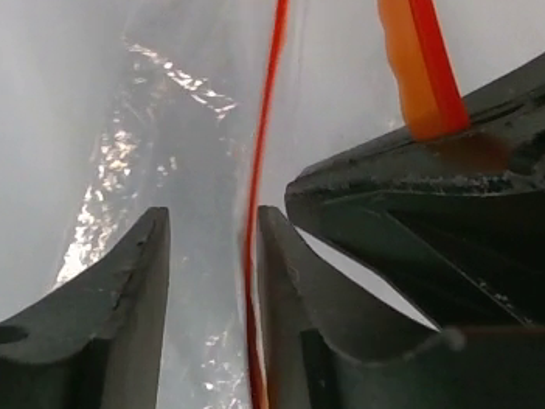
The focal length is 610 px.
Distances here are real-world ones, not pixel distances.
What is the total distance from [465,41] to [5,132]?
22.6 cm

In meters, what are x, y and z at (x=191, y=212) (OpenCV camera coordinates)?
(-0.038, 0.002, 0.280)

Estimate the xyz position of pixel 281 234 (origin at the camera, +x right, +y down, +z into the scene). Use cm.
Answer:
(0.1, 0.5, 12.5)

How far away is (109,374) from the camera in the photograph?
67mm

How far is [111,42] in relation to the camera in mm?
285

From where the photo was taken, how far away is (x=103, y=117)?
0.282 metres

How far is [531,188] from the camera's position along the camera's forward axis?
0.099 metres

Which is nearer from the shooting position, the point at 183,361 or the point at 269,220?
the point at 269,220

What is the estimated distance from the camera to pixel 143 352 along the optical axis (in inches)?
3.81

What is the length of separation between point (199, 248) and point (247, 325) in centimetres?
4.1

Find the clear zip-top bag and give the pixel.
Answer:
[168, 115]

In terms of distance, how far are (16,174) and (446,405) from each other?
274 mm

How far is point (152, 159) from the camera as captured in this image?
0.922ft

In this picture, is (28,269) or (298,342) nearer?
(298,342)

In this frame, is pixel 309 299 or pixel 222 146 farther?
pixel 222 146

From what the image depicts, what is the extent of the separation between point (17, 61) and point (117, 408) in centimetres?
25.2

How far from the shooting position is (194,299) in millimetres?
277

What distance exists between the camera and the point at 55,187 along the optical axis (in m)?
0.278
